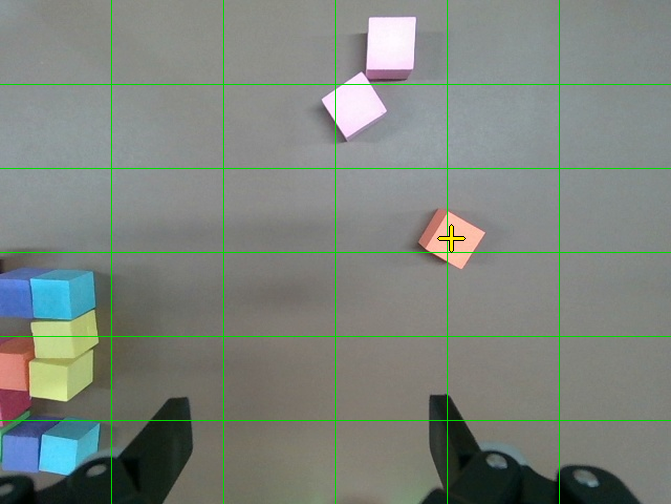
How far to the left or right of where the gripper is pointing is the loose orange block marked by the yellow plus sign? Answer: 16.7 cm to the right
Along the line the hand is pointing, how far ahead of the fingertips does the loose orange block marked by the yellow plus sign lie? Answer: 38.6 cm
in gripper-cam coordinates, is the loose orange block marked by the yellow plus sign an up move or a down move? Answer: up
